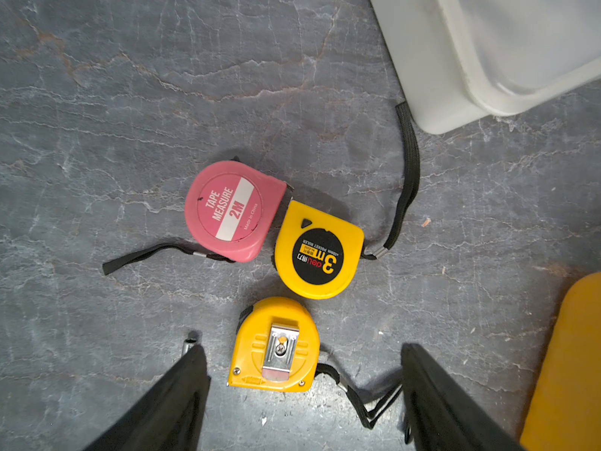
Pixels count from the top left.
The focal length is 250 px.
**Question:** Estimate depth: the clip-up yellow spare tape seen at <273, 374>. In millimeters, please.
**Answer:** around 167 millimeters

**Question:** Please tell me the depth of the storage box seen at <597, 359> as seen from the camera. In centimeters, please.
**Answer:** around 17.6 centimeters

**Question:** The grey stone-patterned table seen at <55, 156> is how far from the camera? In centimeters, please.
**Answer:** around 17.2 centimeters

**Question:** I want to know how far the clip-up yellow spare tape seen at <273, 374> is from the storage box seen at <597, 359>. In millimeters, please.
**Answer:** around 223 millimeters

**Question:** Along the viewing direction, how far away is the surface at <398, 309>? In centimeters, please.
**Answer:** around 20.2 centimeters

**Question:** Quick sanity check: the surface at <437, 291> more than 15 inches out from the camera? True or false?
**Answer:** false

